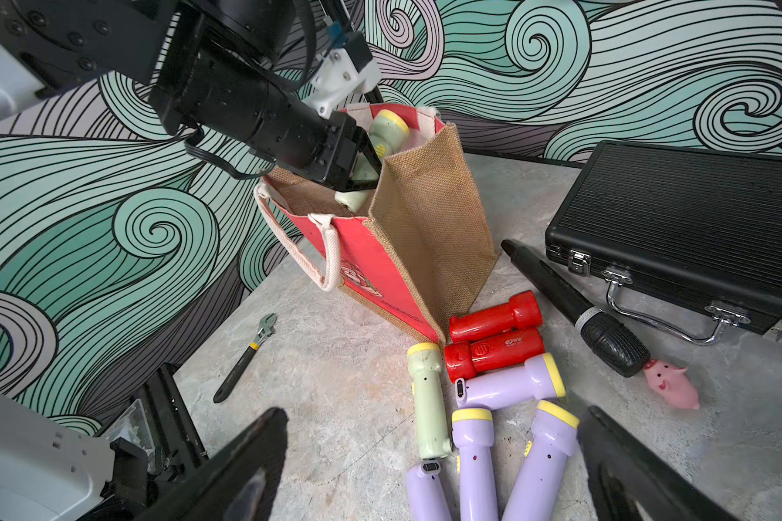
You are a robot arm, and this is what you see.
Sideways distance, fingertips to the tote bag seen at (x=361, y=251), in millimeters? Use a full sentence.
The horizontal offset in the image from the tool tip to the tote bag seen at (x=361, y=251) is 69 millimeters left.
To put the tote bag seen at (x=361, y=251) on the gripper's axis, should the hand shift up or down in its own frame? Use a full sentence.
For pointing at the tote bag seen at (x=361, y=251), the required vertical shift in the gripper's frame is down.
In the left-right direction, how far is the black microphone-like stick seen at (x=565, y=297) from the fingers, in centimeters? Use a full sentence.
To line the gripper up with the black microphone-like stick seen at (x=565, y=297), it needs to move 17.5 centimeters right.
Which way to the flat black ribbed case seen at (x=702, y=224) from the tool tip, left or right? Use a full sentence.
To line up with the flat black ribbed case seen at (x=702, y=224), the gripper must shift right.
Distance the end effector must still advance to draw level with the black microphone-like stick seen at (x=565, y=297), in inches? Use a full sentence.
In the pointing direction, the distance still to close between the jaws and the black microphone-like stick seen at (x=565, y=297) is 9.9 inches.
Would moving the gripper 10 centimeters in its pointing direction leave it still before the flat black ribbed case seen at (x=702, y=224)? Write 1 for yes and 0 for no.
1
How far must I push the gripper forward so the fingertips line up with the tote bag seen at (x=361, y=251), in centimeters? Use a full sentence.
Along the gripper's pointing direction, the tote bag seen at (x=361, y=251) lies ahead of the fingertips by 21.5 centimeters.
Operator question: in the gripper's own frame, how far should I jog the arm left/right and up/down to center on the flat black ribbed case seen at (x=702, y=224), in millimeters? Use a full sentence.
To line the gripper up with the flat black ribbed case seen at (x=702, y=224) in its own frame, it should move 316 millimeters right and 33 millimeters down.
